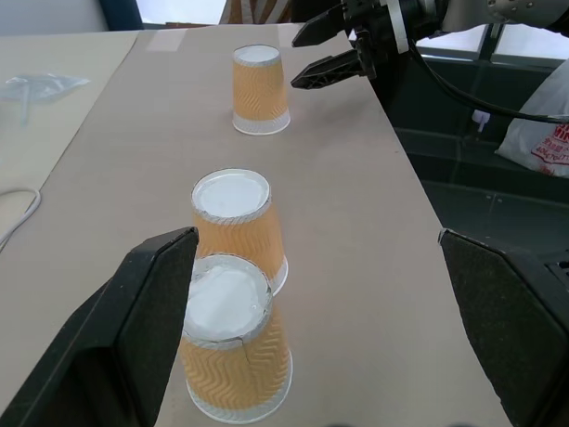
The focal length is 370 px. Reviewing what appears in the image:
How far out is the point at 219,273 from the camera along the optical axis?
191mm

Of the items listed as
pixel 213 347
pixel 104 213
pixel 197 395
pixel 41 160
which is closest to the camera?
pixel 213 347

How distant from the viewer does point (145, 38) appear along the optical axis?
2.284 ft

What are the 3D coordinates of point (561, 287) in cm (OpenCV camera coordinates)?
(5.1, 1.4, 6.6)

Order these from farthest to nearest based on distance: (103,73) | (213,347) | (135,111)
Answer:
(103,73) > (135,111) > (213,347)

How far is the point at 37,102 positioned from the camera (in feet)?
1.719

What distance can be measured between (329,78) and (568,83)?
1.111 m

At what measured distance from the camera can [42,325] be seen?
0.885 feet

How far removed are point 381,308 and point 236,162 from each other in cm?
22.5

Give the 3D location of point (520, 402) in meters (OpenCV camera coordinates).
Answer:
(0.046, 0.037, 0.069)

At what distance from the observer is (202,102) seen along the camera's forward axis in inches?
20.00

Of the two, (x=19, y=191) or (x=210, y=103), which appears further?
(x=210, y=103)

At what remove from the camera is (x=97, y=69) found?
0.603 meters

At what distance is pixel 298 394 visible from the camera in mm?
228

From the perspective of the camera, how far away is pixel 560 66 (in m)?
1.127

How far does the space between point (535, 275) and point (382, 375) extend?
19.1 centimetres

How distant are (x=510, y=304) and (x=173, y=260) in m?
0.072

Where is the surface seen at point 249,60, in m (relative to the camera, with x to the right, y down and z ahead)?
(-0.038, -0.167, 0.400)

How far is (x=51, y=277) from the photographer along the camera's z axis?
0.989 ft

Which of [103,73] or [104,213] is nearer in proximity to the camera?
[104,213]

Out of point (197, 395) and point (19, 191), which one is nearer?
point (197, 395)

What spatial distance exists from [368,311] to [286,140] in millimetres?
238

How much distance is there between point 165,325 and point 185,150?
372 millimetres
